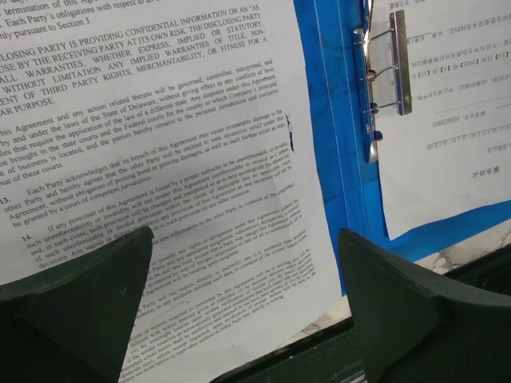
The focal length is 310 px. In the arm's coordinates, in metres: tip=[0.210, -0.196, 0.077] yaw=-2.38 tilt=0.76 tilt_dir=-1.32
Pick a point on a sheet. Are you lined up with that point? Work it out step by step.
Sheet: pixel (155, 113)
Going straight down, the gripper lands at: (206, 204)
Offset right in the picture: about -0.028 m
Offset up in the picture: about 0.057 m
Picture right, in the arm's axes = (cos(yaw), sin(yaw)) = (cos(-2.38), sin(-2.38)) = (-0.724, -0.690)
Picture up, in the arm's axes = (-sin(yaw), cos(yaw)) = (0.690, -0.724)
Move = offset right * picture right + offset up * picture up = -0.028 * (-0.724, -0.690) + 0.057 * (0.690, -0.724) = (0.060, -0.022) m
Target = tip + move = (0.210, -0.196) + (0.060, -0.022) = (0.270, -0.218) m
Distance to move = sqrt(0.060^2 + (-0.022)^2) = 0.064 m
Lined up (within 0.02 m)? 0.064 >= 0.02, so no
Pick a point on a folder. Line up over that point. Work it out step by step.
Folder: pixel (334, 25)
Going straight down, the gripper lands at: (206, 204)
Offset right in the picture: about 0.093 m
Offset up in the picture: about 0.117 m
Picture right, in the arm's axes = (cos(yaw), sin(yaw)) = (cos(-2.38), sin(-2.38)) = (-0.724, -0.690)
Picture up, in the arm's axes = (-sin(yaw), cos(yaw)) = (0.690, -0.724)
Move = offset right * picture right + offset up * picture up = 0.093 * (-0.724, -0.690) + 0.117 * (0.690, -0.724) = (0.013, -0.149) m
Target = tip + move = (0.210, -0.196) + (0.013, -0.149) = (0.223, -0.345) m
Distance to move = sqrt(0.013^2 + (-0.149)^2) = 0.150 m
Lined up already (within 0.02 m)? 0.150 >= 0.02, so no
